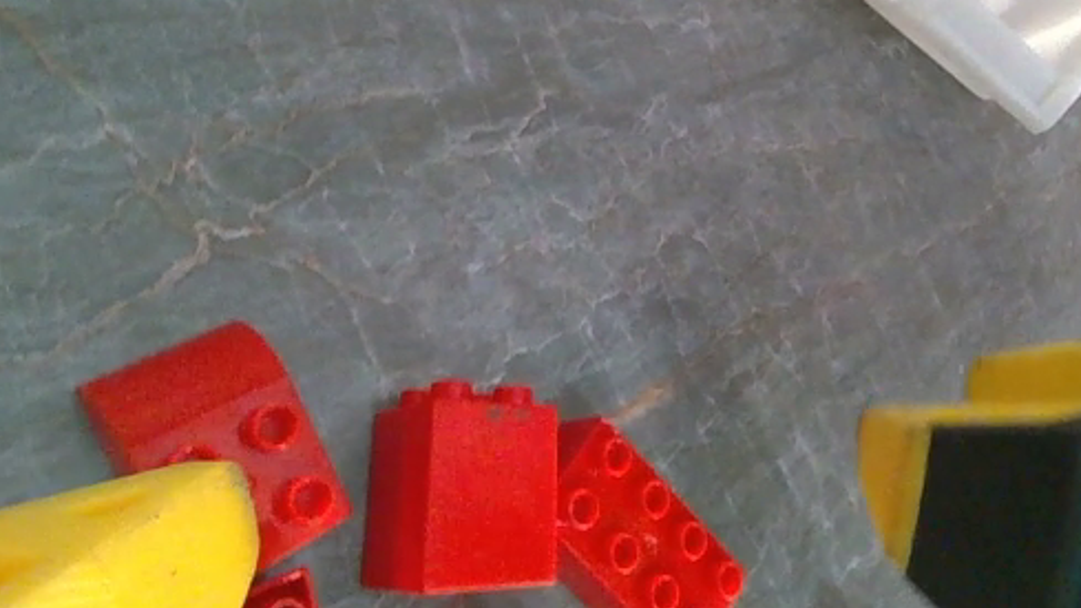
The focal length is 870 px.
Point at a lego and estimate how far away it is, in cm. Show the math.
Location: (639, 560)
Edge pixels: (579, 597), (681, 502)
Size in pixels = sqrt((681 - 579)**2 + (597 - 502)**2) = 139 px
Physical size ~ 3.5 cm
Distance from the camera = focal length * physical size / size in pixels = 870 * 3.5 / 139 = 21.9 cm
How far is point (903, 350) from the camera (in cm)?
34.7
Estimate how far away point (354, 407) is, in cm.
20.4
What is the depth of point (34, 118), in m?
0.180
